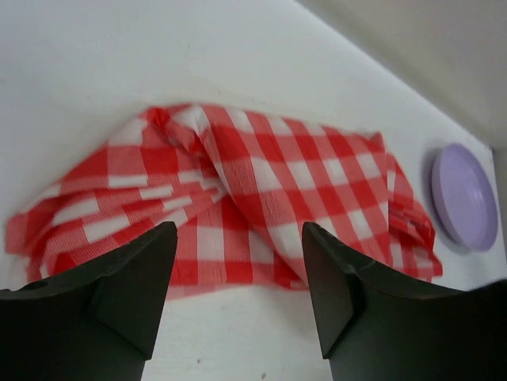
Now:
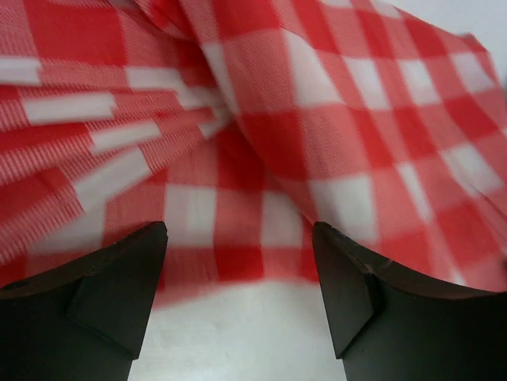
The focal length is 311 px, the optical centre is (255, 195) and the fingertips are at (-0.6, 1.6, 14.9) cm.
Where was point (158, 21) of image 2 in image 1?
[192, 152]
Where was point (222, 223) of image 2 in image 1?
[227, 247]
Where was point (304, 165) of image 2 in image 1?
[265, 219]
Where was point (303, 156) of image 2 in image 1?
[263, 215]
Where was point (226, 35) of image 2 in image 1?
[224, 160]
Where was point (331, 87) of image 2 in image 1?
[276, 180]
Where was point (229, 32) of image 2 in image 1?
[225, 158]
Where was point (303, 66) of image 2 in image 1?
[261, 171]
